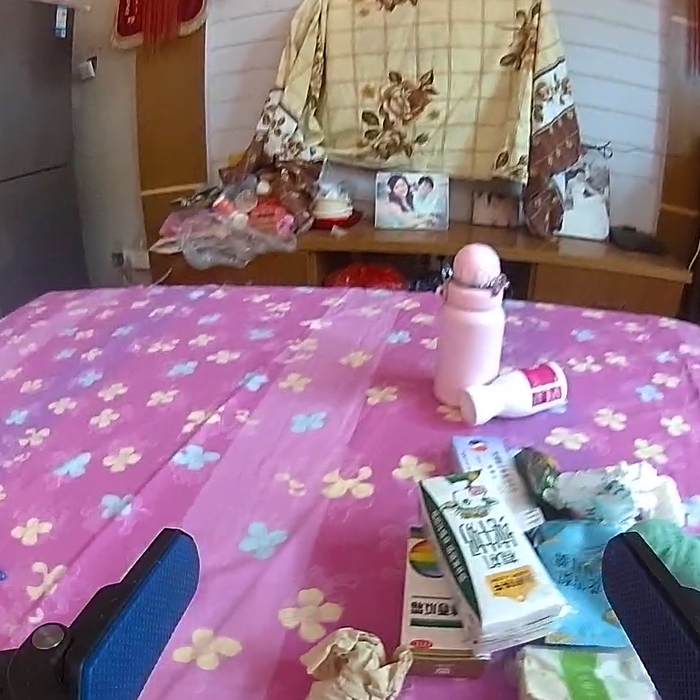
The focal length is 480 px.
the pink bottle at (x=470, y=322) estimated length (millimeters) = 145
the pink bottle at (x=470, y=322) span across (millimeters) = 65
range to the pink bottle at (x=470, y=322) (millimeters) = 463
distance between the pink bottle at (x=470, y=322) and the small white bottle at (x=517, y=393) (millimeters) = 85
